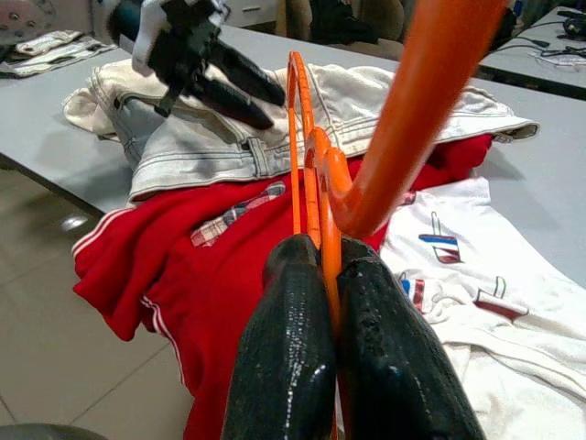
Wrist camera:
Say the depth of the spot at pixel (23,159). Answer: 0.441 m.
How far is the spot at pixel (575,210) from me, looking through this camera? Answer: 0.401 m.
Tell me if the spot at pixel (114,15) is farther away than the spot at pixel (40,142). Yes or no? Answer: No.
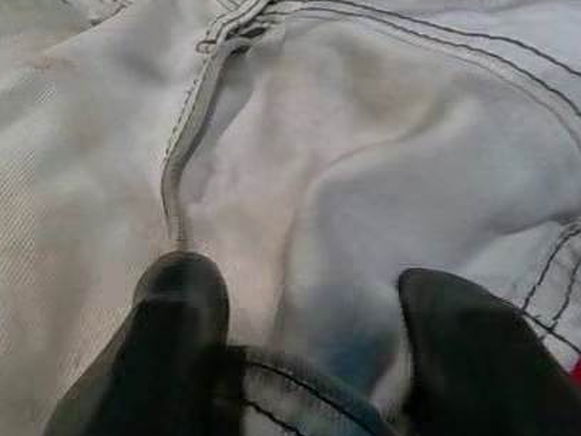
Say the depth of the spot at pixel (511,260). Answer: 0.107 m.
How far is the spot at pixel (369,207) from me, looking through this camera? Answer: 0.102 m.
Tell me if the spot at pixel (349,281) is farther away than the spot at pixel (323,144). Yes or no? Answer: No.
